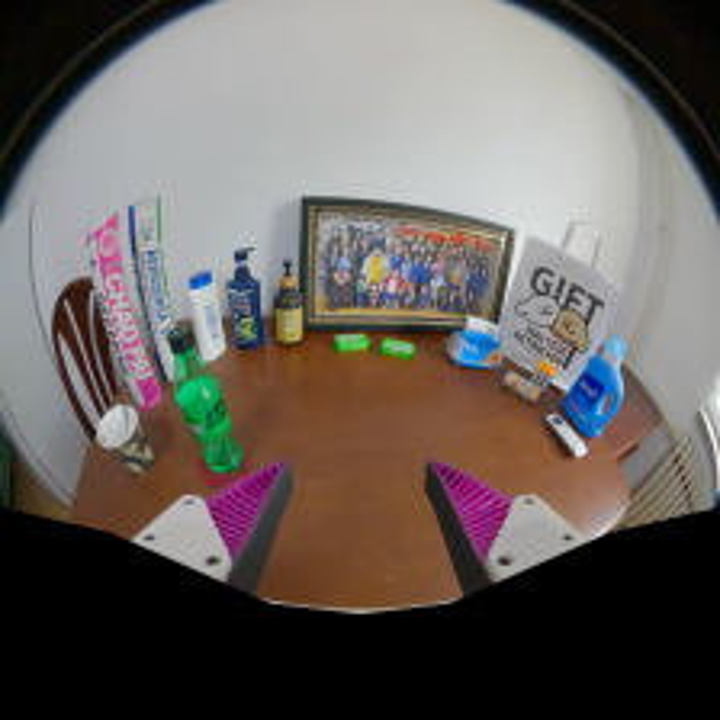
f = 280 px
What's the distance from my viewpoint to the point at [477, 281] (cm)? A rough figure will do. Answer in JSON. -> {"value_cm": 77}
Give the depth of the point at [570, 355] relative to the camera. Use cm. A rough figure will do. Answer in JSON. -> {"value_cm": 60}
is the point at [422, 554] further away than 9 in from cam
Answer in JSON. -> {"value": true}
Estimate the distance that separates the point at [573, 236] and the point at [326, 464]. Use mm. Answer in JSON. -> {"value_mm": 1187}
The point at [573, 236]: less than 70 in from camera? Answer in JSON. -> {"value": true}
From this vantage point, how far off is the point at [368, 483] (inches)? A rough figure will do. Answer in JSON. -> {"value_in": 16}
